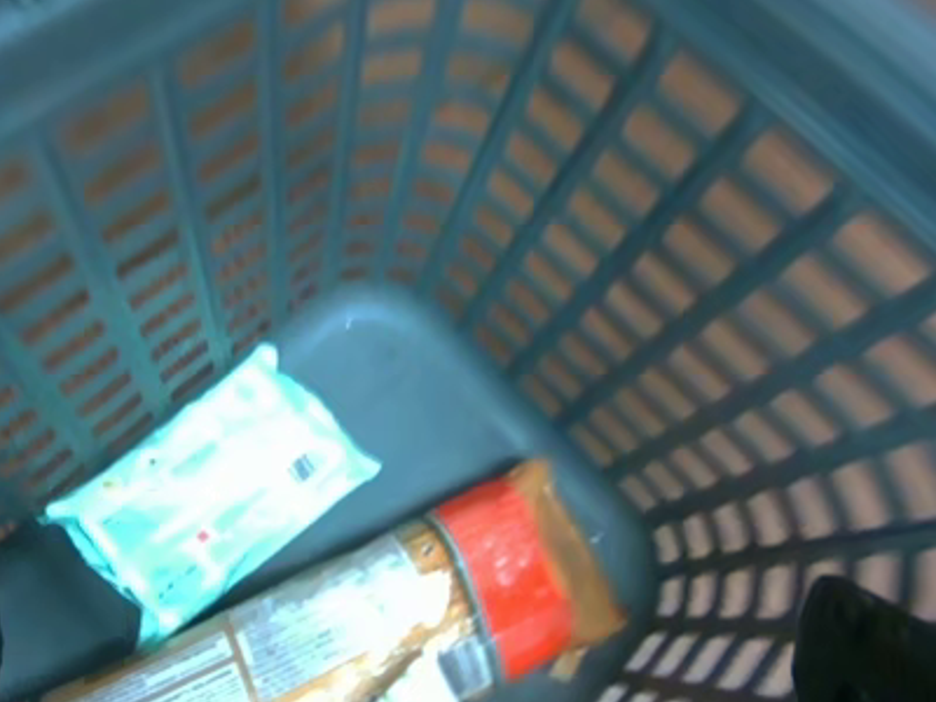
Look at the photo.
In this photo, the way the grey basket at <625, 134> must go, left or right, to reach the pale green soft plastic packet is left.
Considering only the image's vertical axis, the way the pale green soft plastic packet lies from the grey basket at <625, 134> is down.
